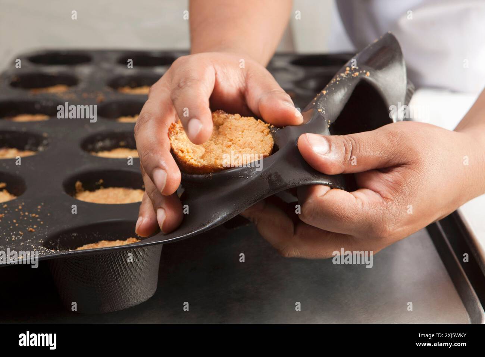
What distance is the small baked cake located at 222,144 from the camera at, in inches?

The depth is 18.5 inches.

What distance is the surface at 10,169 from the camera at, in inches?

The depth is 22.9 inches.

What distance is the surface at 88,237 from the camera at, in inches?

The depth is 20.5 inches.

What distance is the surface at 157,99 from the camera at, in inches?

The depth is 19.5 inches.

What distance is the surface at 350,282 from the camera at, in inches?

The depth is 19.4 inches.

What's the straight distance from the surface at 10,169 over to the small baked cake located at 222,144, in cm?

About 20.3 centimetres, straight-line.

